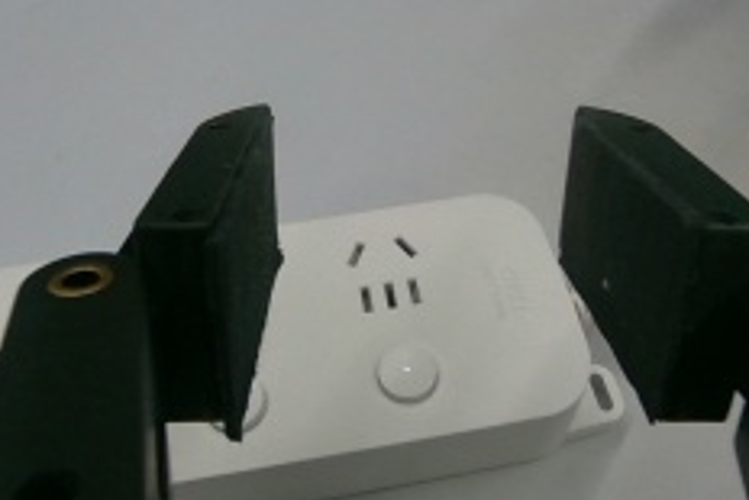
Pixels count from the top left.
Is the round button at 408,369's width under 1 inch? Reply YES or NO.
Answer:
YES
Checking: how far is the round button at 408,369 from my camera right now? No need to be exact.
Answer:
Close to 7 inches.
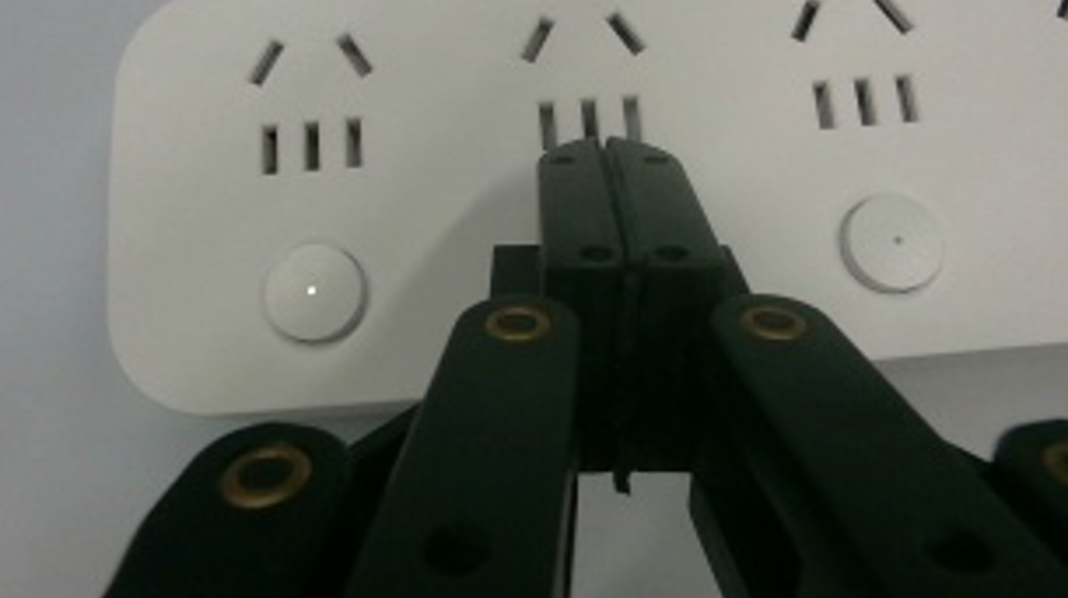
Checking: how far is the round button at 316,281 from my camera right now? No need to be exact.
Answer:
Close to 4 inches.
